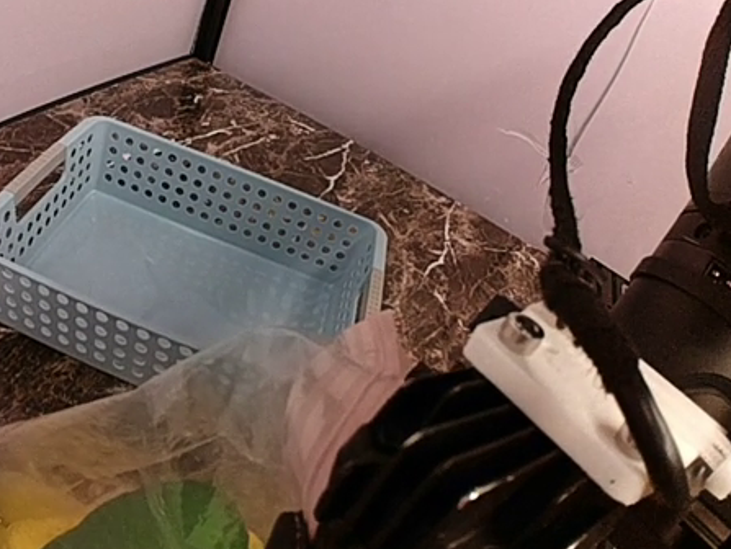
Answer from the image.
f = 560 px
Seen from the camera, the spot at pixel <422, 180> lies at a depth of 34.4 in.
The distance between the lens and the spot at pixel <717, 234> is 5.5 in.
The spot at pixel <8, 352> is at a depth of 13.8 in.
